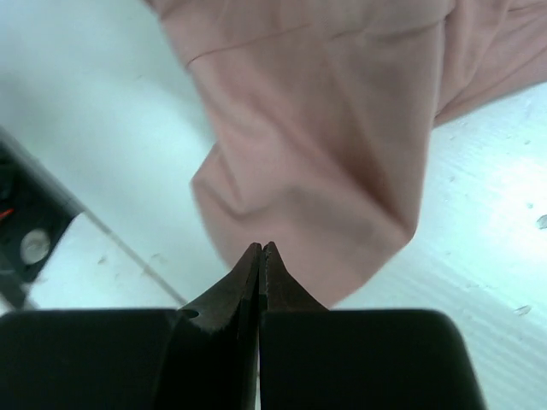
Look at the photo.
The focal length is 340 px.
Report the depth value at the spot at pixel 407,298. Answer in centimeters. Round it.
19
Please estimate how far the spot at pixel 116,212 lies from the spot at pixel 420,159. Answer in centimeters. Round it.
23
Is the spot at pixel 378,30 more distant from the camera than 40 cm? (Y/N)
N.
